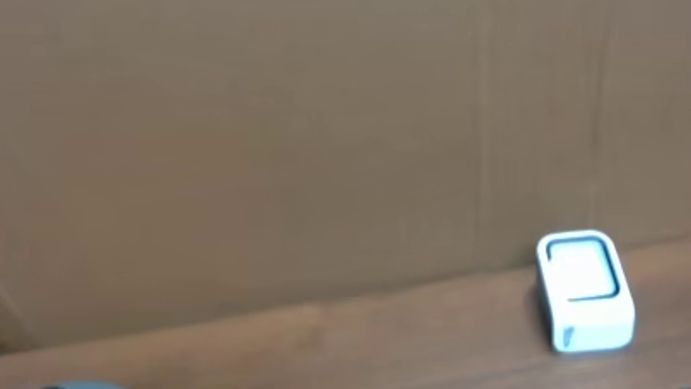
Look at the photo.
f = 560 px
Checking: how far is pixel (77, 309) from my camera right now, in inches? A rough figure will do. 31 inches
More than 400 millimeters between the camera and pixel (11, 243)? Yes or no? yes
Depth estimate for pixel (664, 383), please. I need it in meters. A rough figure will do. 0.58 meters
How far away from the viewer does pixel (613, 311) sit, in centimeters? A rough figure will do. 60 centimeters
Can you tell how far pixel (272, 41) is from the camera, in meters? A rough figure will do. 0.59 meters
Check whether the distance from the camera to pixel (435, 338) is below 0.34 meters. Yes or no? no
